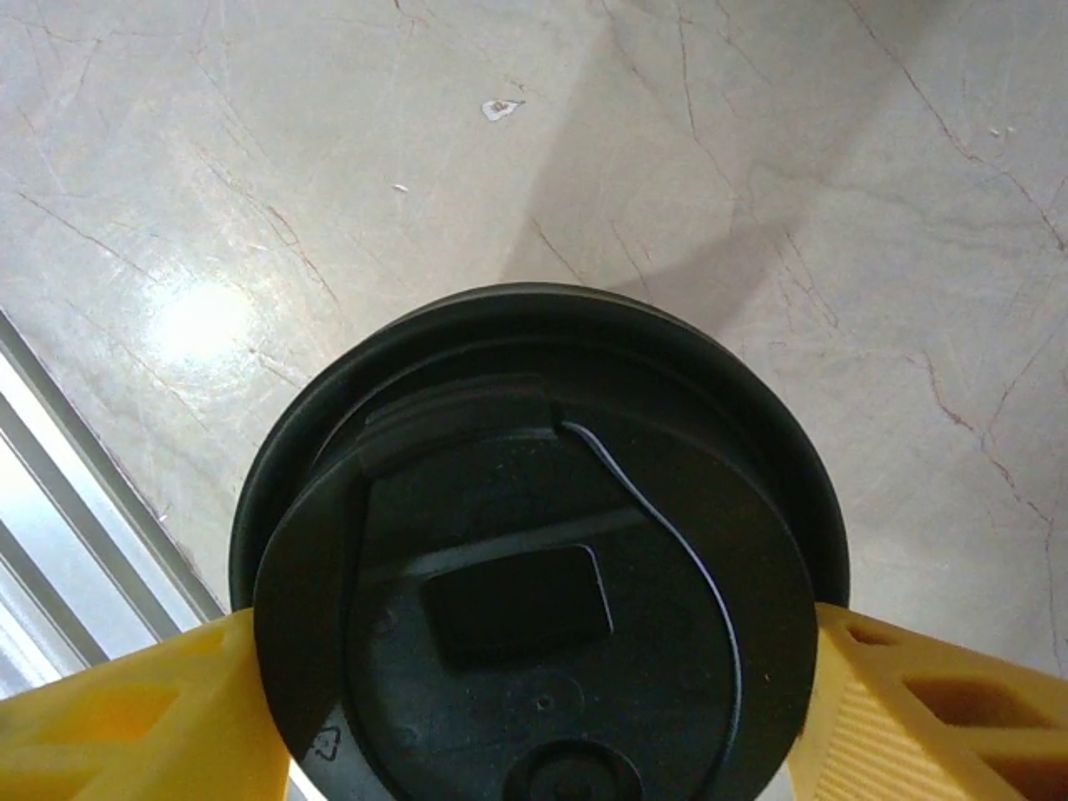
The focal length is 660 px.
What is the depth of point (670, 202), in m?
0.183
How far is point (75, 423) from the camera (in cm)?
20.9
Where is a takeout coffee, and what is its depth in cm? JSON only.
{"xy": [534, 568], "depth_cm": 7.6}
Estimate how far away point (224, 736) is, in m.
0.071
